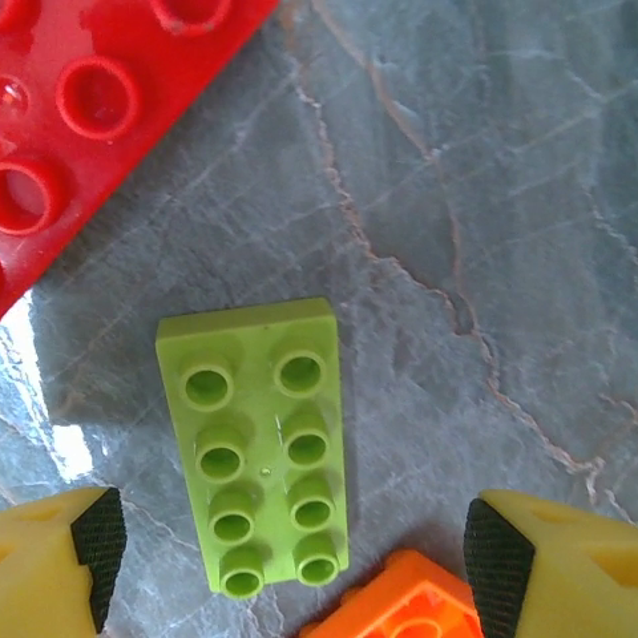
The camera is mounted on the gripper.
<question>Suppose the orange brick seen at (414, 601) were placed in the small red lego seen at (15, 109)'s spot. Would it appear larger in the camera image than it does now?</question>
<answer>yes</answer>
<question>If a robot mixed up left and right and fetched what it thought was the right one of the small red lego seen at (15, 109) and the orange brick seen at (414, 601) in this image, which would it bring, the orange brick seen at (414, 601) or the small red lego seen at (15, 109)?</question>
<answer>the small red lego</answer>
<question>If the image is turned a quarter turn counterclockwise, does the small red lego seen at (15, 109) end up lower or higher than the orange brick seen at (414, 601)?</question>
<answer>lower</answer>
